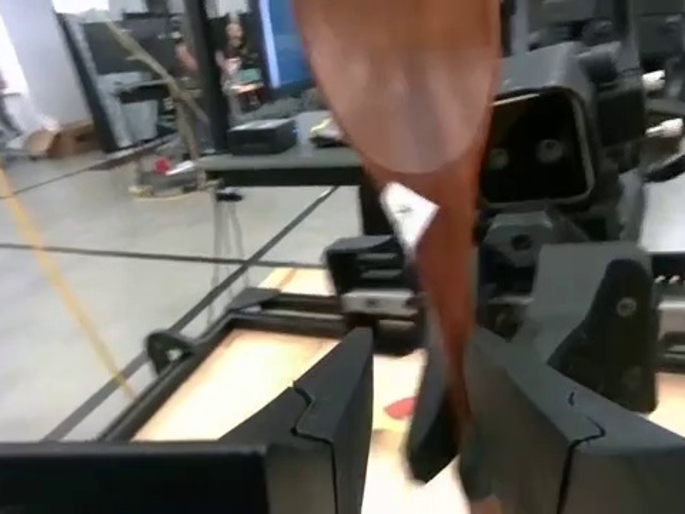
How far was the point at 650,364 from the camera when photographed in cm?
12.6

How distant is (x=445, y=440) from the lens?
107 mm

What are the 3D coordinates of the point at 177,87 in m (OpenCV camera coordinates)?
(-1.508, -1.556, 4.357)

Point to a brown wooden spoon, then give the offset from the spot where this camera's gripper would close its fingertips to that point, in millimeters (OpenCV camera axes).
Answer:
(414, 99), offset (-2, -54, -11)

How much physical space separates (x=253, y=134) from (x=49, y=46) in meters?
5.90

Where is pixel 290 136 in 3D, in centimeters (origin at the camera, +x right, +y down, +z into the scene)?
(-10.9, -25.6, 99.5)

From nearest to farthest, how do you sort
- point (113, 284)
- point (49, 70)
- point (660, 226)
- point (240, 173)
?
point (240, 173) < point (660, 226) < point (113, 284) < point (49, 70)

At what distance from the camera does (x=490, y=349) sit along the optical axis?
0.09 meters

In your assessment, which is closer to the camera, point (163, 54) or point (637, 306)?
point (637, 306)

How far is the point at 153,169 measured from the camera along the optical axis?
491.6cm

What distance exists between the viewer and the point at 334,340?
1.953 ft

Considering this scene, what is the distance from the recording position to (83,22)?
4.50 meters

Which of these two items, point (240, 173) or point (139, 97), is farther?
point (139, 97)

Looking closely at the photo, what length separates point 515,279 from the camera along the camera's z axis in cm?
16.2

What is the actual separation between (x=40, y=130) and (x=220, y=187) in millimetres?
6010

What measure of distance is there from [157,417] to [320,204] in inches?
131.91

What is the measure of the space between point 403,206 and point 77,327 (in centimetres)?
293.0

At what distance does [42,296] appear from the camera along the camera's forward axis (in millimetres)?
3022
